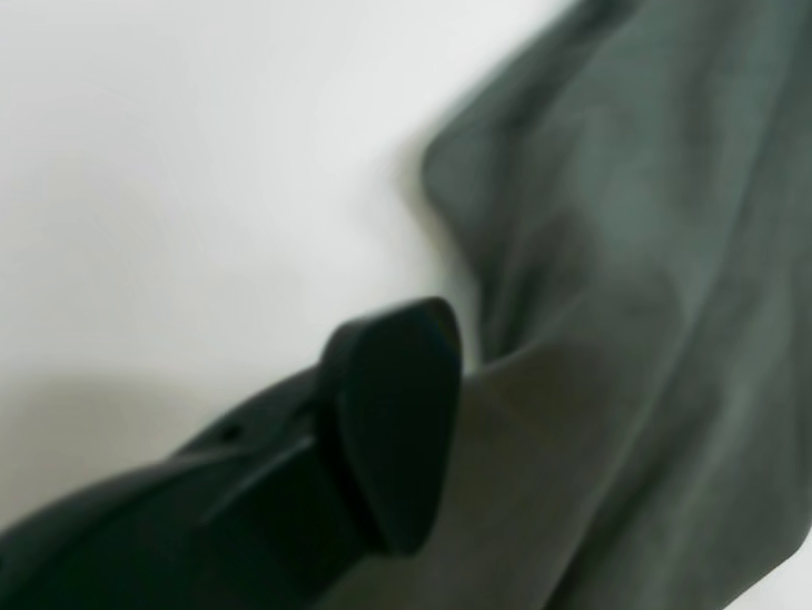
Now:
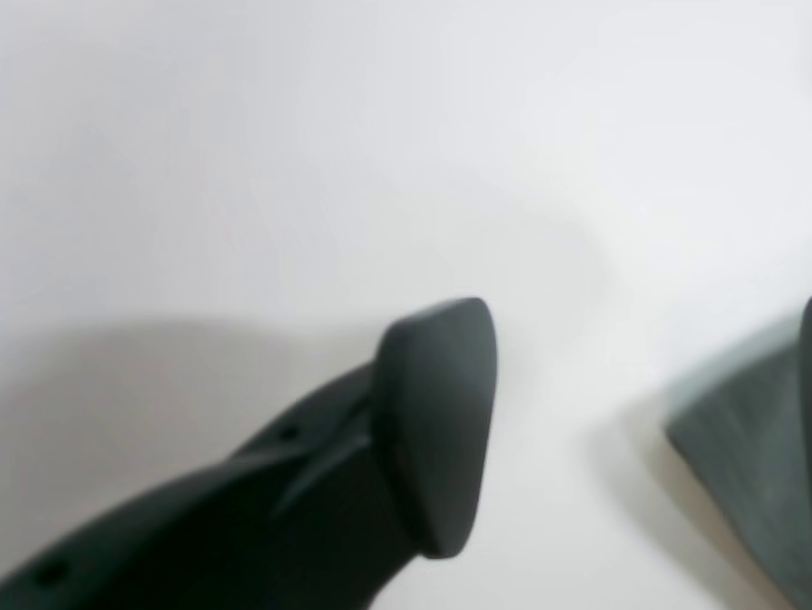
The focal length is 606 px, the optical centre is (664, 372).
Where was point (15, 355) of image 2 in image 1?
out of view
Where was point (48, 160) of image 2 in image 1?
[39, 285]
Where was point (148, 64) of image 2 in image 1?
[134, 221]
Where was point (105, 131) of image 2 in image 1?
[88, 267]
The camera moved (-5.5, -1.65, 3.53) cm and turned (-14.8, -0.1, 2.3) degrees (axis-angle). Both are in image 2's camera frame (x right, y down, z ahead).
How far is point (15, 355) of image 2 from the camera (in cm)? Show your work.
Same point in image 1: out of view, so can't triangulate
Depth ~ 16.8 cm
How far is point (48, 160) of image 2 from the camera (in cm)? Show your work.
Same point in image 1: (39, 285)
Lens distortion: too large to triangulate
Depth ~ 16.3 cm
